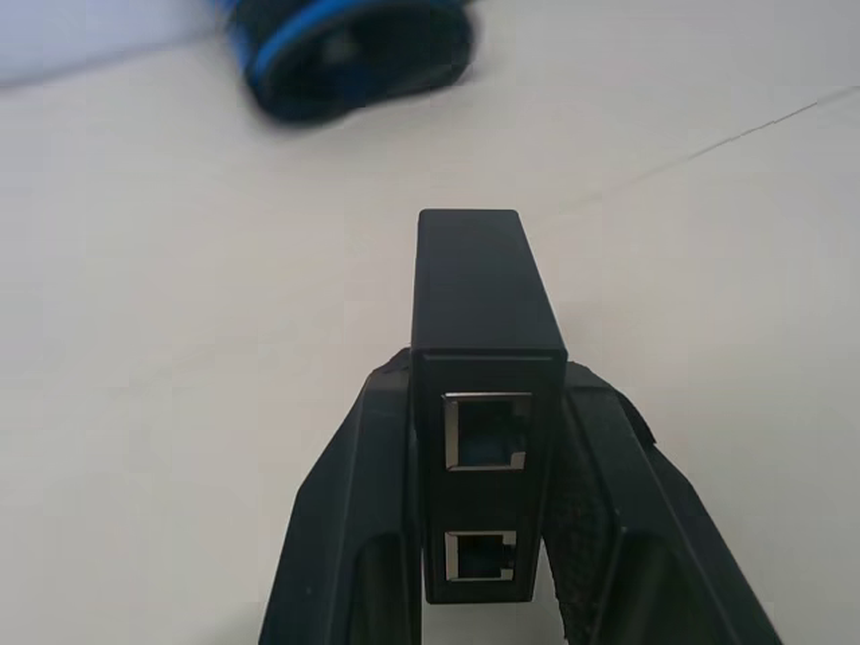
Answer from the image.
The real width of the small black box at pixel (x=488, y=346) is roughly 1.9 cm.
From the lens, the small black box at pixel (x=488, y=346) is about 6.8 cm away.
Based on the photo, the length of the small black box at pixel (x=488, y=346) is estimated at 6.8 cm.
